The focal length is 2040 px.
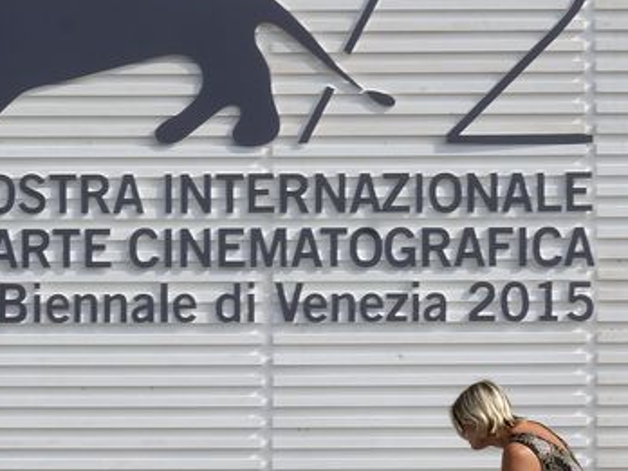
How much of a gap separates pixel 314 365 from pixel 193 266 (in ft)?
2.34

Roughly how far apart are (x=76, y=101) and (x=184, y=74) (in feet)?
1.67

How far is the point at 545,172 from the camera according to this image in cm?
937

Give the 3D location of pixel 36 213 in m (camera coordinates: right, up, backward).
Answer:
(-1.26, 0.10, -9.39)

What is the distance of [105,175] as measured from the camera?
9396 millimetres

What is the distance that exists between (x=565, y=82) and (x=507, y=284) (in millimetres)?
971

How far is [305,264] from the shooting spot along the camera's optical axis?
9.35 m

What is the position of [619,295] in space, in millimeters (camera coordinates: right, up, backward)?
(1400, -272, -9314)

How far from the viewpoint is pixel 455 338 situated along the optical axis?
932 cm

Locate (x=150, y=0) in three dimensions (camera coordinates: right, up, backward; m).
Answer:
(-0.75, 1.07, -9.45)

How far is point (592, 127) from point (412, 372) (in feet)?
4.60

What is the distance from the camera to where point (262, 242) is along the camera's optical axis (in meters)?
9.35

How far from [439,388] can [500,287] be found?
0.54 meters

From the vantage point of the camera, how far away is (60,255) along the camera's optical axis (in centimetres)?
936

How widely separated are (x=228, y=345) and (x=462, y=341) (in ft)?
3.52

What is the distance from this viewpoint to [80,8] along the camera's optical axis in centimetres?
945

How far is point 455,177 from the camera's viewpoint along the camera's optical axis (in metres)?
9.36

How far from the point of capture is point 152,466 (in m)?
9.29
